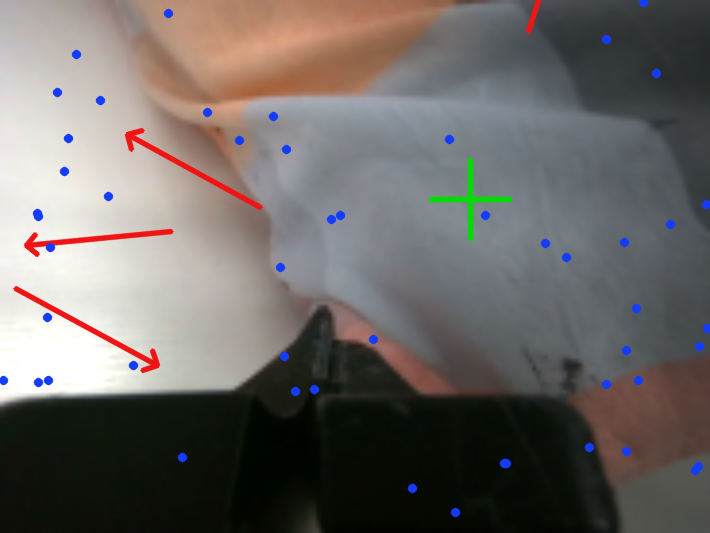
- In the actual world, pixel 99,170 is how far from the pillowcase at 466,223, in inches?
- 7.4 in
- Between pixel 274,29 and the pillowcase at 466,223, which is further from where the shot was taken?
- pixel 274,29
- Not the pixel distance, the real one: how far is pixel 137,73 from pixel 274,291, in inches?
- 5.6 in
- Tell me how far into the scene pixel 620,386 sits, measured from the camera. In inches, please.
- 4.4 in
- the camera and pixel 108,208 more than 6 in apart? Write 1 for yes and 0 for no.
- 1
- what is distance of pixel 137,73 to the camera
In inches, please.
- 9.3 in
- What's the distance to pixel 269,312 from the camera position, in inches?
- 9.1 in
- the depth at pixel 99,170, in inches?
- 8.4 in
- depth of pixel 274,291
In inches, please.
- 9.3 in
